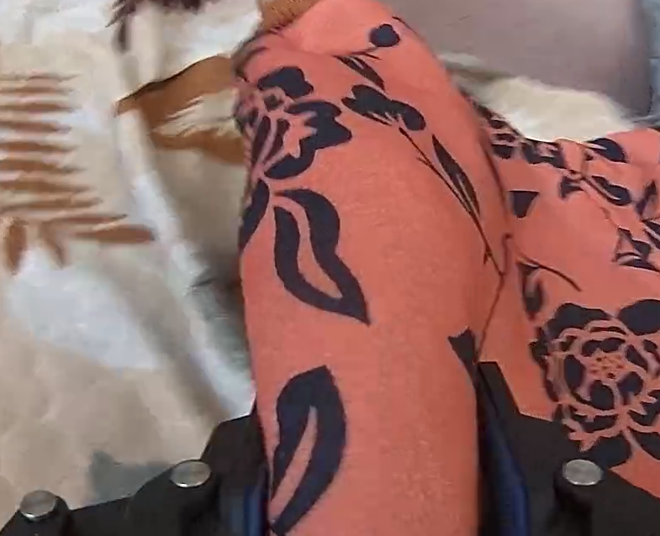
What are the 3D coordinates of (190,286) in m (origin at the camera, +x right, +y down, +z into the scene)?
(-0.053, 0.007, 0.191)

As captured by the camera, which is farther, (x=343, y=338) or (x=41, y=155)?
(x=41, y=155)

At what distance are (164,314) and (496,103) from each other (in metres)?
0.334

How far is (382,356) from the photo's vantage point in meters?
0.084

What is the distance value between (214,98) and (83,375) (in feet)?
0.625

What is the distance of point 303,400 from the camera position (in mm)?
83

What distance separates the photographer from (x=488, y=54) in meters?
0.477

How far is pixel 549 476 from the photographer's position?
0.242 ft

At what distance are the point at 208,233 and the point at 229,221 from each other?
0.050ft

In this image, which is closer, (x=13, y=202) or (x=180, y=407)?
(x=180, y=407)

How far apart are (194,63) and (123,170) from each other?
11.4 centimetres

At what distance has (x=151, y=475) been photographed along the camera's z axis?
0.534 feet

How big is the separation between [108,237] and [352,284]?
16.5cm

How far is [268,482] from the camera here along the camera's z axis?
0.081m

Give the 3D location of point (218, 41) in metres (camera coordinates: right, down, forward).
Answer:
(-0.084, -0.162, 0.342)

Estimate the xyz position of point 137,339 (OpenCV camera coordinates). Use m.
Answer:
(-0.075, 0.028, 0.190)

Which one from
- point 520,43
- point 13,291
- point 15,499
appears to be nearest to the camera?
point 15,499

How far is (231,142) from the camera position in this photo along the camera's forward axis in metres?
0.282

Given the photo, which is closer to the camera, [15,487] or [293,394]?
[293,394]

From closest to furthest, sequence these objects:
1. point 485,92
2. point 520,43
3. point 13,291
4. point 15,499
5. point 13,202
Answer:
point 15,499
point 13,291
point 13,202
point 485,92
point 520,43

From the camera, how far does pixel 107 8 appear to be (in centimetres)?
30.4

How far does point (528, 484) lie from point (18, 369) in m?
0.177

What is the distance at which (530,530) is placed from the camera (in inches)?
2.56
